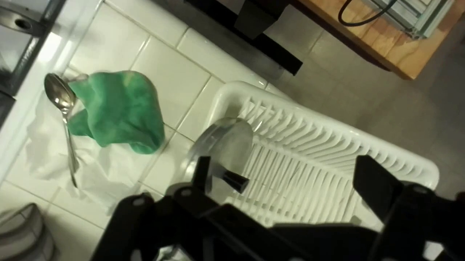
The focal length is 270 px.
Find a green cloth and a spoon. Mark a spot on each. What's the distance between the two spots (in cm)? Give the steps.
Green cloth: pixel (120, 119), depth: about 41.6 cm
Spoon: pixel (60, 94), depth: about 41.1 cm
Difference across the image: about 9.8 cm
Depth difference = 41.6 - 41.1 = 0.5 cm
Straight-line distance = sqrt(difference across the image^2 + depth difference^2) = sqrt(9.8^2 + 0.5^2) = 9.8 cm
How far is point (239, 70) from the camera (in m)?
0.456
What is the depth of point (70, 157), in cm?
43.9
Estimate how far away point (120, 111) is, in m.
0.417
